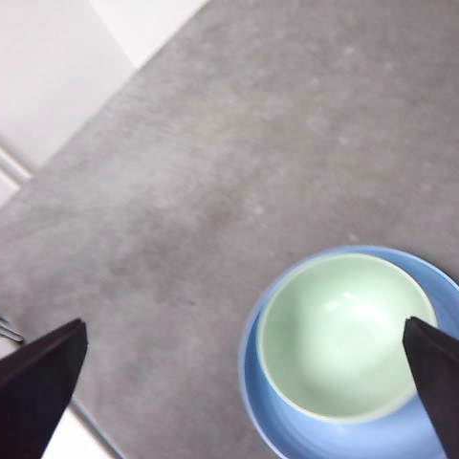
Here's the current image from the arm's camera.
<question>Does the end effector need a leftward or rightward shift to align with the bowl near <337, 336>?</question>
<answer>right</answer>
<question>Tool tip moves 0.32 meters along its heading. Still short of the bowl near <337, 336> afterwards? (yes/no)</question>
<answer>no</answer>
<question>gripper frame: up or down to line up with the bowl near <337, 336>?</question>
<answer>down</answer>
